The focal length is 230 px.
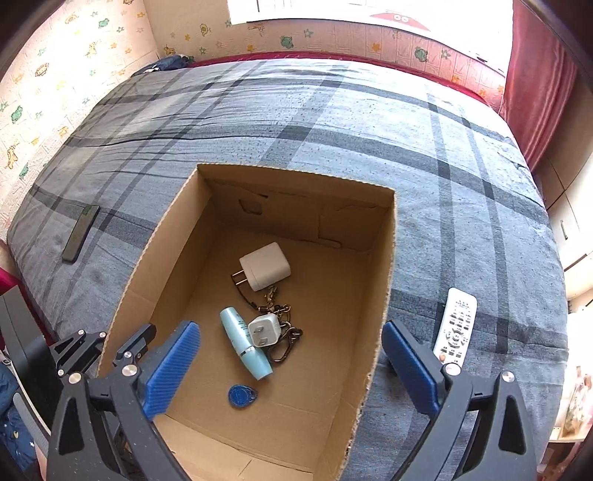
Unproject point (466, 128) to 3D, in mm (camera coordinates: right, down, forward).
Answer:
(488, -363, 424)

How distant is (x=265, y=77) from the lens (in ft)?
1.87

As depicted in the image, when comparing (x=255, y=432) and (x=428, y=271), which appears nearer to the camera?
(x=255, y=432)

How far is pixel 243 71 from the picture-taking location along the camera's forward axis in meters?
0.61

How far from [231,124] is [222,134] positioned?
0.04 metres

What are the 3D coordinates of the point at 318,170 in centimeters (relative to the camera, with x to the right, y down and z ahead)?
(4.3, -14.4, 35.8)

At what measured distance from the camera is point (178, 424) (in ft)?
0.63

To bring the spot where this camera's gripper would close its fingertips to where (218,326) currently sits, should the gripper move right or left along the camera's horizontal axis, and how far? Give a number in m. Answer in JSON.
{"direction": "left", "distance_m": 0.090}

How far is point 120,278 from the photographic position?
293 millimetres

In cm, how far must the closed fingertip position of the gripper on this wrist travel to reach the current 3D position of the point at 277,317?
12.5

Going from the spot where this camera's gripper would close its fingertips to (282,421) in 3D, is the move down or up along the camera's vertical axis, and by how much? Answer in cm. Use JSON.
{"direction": "down", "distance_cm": 14.1}

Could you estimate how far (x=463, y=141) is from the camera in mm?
398

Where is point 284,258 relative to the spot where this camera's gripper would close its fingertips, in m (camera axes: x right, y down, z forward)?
(-0.011, -0.034, 0.133)

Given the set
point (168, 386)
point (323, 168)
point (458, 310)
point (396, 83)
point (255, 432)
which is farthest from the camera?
point (396, 83)

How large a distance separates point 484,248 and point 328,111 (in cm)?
43.1

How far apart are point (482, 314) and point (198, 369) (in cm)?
37.8

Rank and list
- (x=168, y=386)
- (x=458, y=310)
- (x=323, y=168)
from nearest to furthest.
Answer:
(x=168, y=386) < (x=458, y=310) < (x=323, y=168)

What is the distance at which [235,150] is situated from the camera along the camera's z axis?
0.41 metres

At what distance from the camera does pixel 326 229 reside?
26.8 centimetres

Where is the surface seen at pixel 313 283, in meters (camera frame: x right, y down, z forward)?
(0.025, 0.032, 0.270)

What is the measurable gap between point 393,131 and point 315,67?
42.5cm

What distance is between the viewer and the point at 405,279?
0.863 ft

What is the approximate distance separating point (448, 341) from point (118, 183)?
2.277ft

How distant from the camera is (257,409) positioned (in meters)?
0.21

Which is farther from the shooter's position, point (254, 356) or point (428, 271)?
point (428, 271)

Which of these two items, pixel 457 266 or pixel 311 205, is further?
pixel 457 266

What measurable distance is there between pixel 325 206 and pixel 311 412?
0.22 meters
